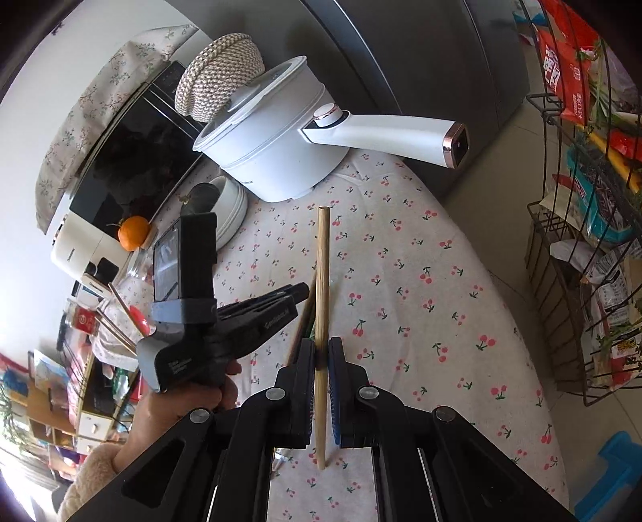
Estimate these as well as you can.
Is the spot at (x=277, y=149) nearer the camera than the spot at (x=456, y=378), or is it the reverse? Answer: spot at (x=456, y=378)
The spot at (x=518, y=340) is how far from the camera (cm)? Digits only. Answer: 15.6
What's the depth to the spot at (x=285, y=418) (cm)? Digits only. Answer: 7.3
whether the spot at (x=307, y=276) is farther from the viewer than the spot at (x=208, y=337)
Yes or no? Answer: yes
Checking: how far is the spot at (x=277, y=149) from the spot at (x=518, y=340) (cm)? Digits only. Answer: 35.2
Tell me the distance from the viewpoint to the spot at (x=270, y=423). In cm, please. Digits only. Answer: 6.8
